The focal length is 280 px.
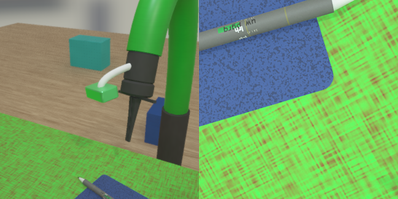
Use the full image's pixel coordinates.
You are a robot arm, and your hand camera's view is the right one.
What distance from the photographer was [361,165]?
0.202 metres

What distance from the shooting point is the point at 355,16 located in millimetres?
195

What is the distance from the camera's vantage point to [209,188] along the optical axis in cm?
21.8

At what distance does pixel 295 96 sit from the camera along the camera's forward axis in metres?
0.203

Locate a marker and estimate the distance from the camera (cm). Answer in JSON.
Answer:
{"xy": [254, 25], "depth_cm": 19.1}

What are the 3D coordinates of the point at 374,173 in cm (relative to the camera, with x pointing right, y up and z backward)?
(5.4, -5.2, -20.2)

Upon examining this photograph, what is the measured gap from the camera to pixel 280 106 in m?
0.206

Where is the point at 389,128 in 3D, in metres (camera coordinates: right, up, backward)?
(0.063, -0.020, -0.198)

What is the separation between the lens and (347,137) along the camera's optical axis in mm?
202

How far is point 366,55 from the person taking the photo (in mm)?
196

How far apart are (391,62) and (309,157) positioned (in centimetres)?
8.8

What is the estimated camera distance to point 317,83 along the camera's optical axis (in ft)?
0.659

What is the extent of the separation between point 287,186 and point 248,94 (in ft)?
0.246
